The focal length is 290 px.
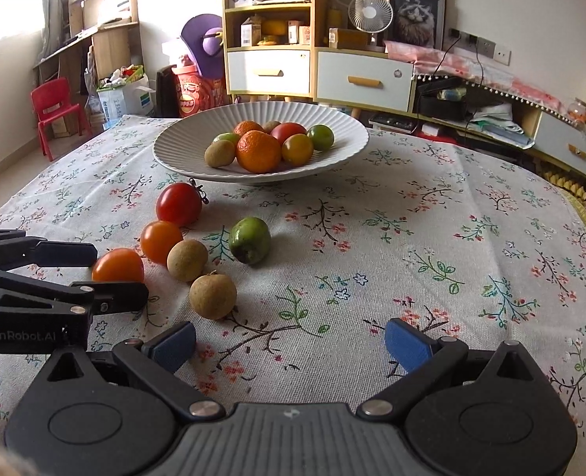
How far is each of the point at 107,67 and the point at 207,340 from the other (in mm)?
1884

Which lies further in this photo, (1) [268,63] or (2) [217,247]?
(1) [268,63]

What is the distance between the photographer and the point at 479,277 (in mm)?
167

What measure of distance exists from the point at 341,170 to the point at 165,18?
5.576 ft

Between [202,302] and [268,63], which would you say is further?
[268,63]

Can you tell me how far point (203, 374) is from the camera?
126 millimetres

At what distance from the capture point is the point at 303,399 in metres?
0.12

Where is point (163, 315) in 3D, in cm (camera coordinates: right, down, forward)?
(-7.5, 4.4, 15.3)

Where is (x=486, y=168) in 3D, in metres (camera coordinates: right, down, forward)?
(0.246, -0.093, 0.306)

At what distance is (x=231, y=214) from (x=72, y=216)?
176 millimetres

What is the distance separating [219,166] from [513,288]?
0.25 m

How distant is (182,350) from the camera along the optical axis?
0.361 feet

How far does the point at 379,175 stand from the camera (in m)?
0.28

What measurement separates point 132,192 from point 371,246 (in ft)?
0.77

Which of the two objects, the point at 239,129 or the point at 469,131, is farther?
the point at 469,131

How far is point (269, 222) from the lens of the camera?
21.3 cm

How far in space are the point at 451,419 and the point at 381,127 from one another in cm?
116.1

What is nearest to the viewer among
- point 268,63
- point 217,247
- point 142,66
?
point 217,247

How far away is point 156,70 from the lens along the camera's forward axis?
1440 millimetres

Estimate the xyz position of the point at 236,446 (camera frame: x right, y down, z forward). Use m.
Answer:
(-0.010, 0.036, 0.041)

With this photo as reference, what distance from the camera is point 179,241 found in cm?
18.1

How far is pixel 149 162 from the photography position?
0.980ft

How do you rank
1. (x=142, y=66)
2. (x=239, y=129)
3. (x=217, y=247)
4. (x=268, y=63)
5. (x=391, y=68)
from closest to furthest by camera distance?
(x=217, y=247)
(x=239, y=129)
(x=391, y=68)
(x=268, y=63)
(x=142, y=66)
